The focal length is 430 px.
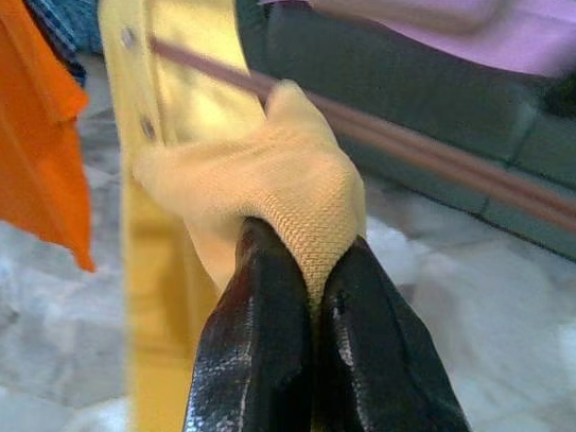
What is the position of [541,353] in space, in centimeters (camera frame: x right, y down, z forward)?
(49.1, 26.7, 84.8)

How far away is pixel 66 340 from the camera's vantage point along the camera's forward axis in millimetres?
817

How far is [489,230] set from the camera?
3.397 feet

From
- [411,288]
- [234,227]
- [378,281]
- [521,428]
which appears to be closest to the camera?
[378,281]

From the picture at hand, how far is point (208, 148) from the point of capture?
12.5cm

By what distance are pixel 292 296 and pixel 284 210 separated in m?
0.016

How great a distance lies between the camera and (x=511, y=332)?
0.870 m

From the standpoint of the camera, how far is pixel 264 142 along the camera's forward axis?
110mm

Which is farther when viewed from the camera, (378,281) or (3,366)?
(3,366)

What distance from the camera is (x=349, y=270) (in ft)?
0.222

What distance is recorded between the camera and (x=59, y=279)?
90.1 cm

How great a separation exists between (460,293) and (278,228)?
36.85 inches

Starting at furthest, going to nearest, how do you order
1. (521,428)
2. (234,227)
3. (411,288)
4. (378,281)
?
(411,288)
(521,428)
(234,227)
(378,281)

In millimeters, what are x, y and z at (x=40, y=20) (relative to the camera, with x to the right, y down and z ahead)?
(-335, -264, 553)

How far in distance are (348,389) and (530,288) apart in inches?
40.36

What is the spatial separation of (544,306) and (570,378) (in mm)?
144

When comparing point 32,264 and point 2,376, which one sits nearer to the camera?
point 2,376

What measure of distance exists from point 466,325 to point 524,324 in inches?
4.78

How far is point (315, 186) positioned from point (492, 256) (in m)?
1.021

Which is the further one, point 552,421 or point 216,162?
point 552,421

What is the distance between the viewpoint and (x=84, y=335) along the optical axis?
824mm

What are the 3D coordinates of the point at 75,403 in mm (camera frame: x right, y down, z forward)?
(-379, 335, 750)

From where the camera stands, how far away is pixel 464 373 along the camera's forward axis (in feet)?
2.677
